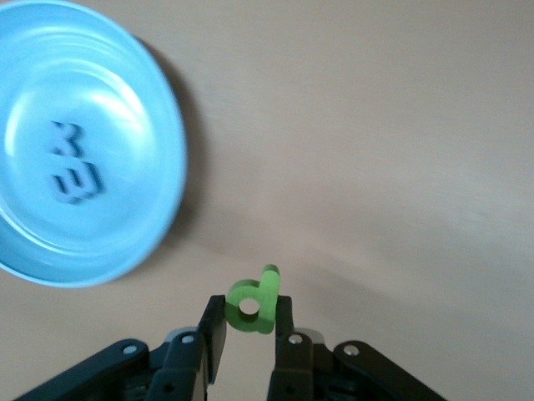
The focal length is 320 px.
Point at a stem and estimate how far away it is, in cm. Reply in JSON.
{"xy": [264, 292], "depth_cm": 15.0}
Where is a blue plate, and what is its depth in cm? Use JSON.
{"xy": [125, 100], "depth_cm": 23.3}
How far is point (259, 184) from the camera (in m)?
0.238
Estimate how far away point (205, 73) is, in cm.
23.1
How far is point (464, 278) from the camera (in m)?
0.231
